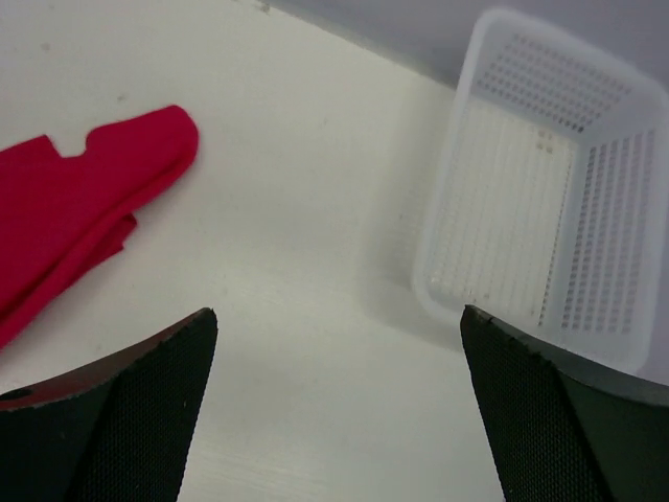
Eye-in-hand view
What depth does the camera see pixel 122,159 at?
0.389 m.
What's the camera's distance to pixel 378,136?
0.496 m.
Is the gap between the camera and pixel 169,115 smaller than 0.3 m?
No.
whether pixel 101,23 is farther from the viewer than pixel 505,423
Yes.
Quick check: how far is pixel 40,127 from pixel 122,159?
0.105 m.
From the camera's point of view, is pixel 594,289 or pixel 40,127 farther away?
Pixel 594,289.
